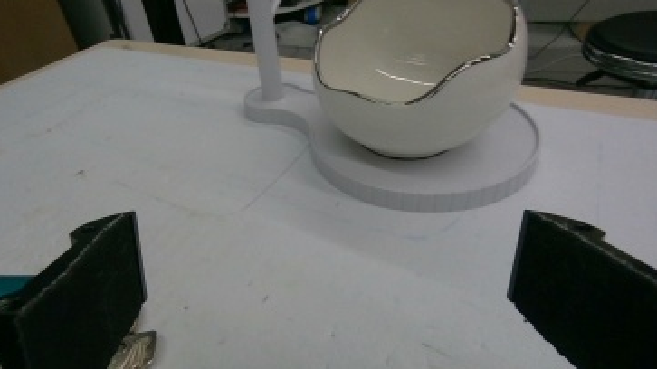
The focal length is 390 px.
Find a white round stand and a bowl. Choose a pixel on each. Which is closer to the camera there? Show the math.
White round stand: pixel (466, 178), depth: about 25.9 cm
Bowl: pixel (420, 53), depth: about 29.9 cm
Compare the depths: 25.9 < 29.9
Closer to the camera: white round stand
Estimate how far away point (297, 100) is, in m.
0.37
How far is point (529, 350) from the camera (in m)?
0.18
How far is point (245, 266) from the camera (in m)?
0.24
